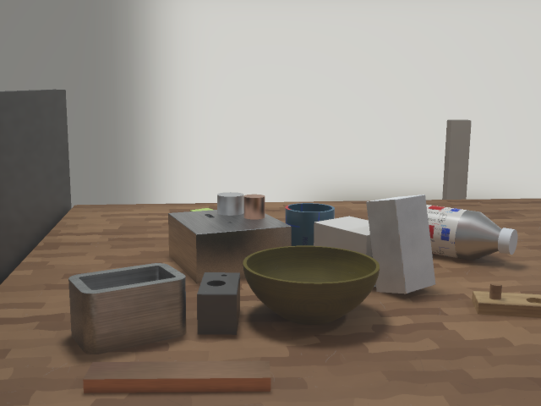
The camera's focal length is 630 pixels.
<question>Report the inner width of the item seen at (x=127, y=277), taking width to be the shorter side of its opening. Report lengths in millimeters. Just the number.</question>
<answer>41</answer>
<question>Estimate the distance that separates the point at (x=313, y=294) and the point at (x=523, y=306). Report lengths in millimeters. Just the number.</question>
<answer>209</answer>
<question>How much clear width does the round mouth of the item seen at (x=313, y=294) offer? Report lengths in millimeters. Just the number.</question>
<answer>118</answer>
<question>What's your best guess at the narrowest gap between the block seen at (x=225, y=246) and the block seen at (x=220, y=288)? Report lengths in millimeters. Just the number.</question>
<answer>78</answer>
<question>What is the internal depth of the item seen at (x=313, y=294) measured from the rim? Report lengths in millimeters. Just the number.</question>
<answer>45</answer>
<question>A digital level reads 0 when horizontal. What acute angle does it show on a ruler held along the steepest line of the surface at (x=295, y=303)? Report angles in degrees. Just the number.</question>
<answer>60</answer>
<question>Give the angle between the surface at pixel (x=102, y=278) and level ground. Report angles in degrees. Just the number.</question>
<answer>89</answer>
